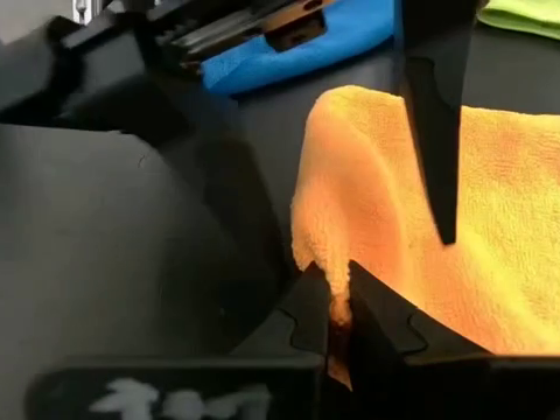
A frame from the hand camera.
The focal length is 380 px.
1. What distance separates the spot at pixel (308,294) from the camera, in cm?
Roughly 8.1 cm from the viewpoint.
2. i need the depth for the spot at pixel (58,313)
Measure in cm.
About 15.4 cm.
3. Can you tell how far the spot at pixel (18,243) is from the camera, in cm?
Roughly 18.2 cm.
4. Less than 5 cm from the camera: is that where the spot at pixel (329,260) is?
no
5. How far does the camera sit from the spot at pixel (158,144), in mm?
Maybe 115 mm.
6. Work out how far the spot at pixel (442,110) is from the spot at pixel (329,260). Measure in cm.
Close to 5.2 cm.
